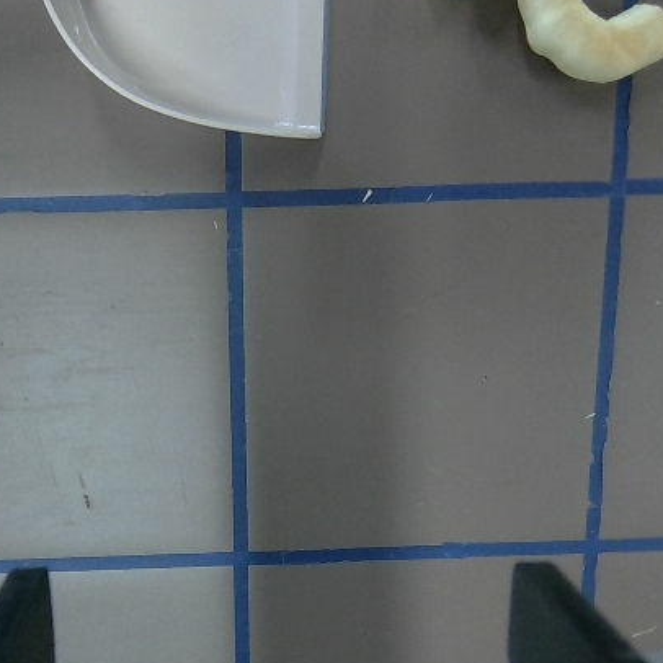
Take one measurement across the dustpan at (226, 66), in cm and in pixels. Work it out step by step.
Actual span ≈ 13.9 cm
Edge pixels: (88, 66), (324, 66)
Apparent span = 324 - 88 = 236 px
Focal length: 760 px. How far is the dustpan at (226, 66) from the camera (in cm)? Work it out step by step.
Distance from the camera = focal length × actual span / apparent span = 760 × 13.9 / 236 = 44.8 cm
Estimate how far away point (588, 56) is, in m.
0.434
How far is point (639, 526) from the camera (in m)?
0.516
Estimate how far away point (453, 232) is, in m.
0.478
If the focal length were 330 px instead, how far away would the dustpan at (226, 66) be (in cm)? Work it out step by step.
Distance from the camera = focal length × actual span / apparent span = 330 × 13.9 / 236 = 19.4 cm
